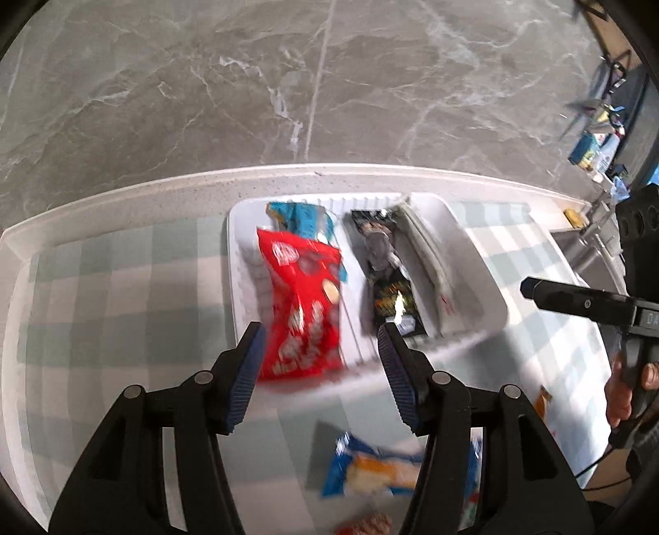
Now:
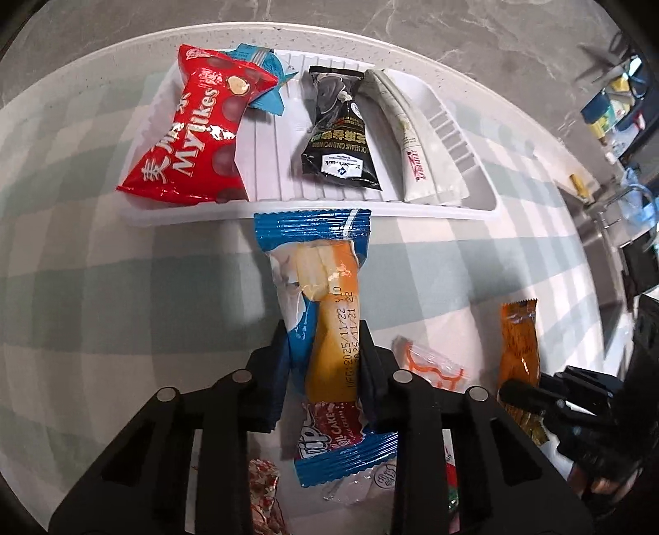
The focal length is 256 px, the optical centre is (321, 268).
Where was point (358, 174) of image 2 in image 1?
[413, 329]
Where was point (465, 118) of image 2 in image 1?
[472, 215]
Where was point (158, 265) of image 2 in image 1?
[286, 420]
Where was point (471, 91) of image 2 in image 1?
[476, 188]
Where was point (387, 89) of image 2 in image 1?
[419, 232]
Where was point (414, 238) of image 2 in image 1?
[449, 359]
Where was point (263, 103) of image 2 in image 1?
hidden
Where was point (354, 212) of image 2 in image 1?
hidden
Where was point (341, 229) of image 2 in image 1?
hidden
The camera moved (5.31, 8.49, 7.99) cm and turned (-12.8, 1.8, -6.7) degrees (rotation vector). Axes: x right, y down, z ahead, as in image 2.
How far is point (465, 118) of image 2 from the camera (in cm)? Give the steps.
Match in image 1: (472, 215)
Lens distortion: too large to triangulate
Depth by eye ≈ 31.0 cm
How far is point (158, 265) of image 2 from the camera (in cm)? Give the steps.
Match in image 1: (286, 420)
Lens distortion: too large to triangulate
Depth by eye ≈ 13.9 cm
